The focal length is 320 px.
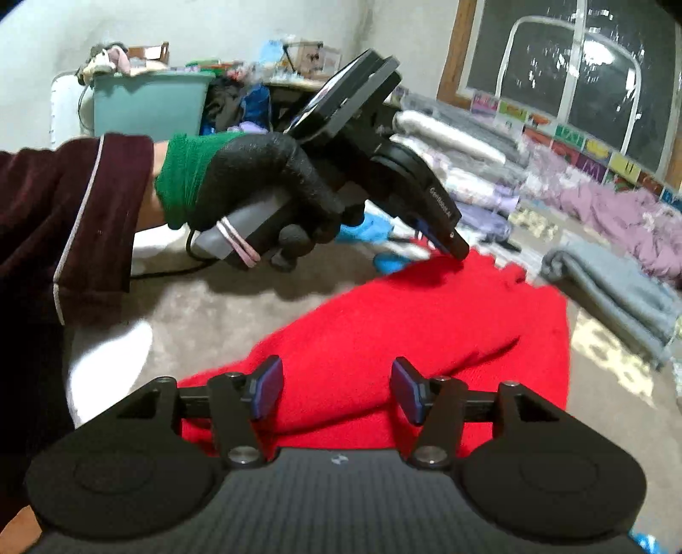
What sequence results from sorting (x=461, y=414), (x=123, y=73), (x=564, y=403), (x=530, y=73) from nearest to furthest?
(x=461, y=414)
(x=564, y=403)
(x=123, y=73)
(x=530, y=73)

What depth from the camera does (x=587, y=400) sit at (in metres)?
0.20

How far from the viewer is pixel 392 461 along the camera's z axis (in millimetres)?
54

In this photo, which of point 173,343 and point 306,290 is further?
point 306,290

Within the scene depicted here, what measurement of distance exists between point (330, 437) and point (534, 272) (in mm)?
383

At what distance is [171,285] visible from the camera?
218 mm

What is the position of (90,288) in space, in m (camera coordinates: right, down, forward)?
(-0.147, 0.001, 0.148)

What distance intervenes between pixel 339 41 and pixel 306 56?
41.2cm

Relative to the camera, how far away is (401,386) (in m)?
0.11

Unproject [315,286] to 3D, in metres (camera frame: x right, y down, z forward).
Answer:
(-0.017, -0.001, 0.253)

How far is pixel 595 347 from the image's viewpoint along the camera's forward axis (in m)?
0.26

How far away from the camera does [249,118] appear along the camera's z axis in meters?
1.16

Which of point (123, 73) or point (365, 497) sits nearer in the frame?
point (365, 497)

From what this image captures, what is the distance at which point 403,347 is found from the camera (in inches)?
6.84

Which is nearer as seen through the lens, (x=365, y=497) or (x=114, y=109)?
(x=365, y=497)

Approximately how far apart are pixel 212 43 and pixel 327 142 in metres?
1.66

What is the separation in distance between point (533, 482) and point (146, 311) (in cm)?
22.5

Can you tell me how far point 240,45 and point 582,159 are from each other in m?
1.87

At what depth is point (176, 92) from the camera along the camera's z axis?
889 millimetres

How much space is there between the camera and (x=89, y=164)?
13.3 centimetres

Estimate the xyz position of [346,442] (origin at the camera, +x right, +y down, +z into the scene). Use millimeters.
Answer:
(5, 75, 140)

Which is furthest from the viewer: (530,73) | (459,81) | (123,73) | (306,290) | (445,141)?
(459,81)

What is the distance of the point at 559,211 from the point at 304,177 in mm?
1262
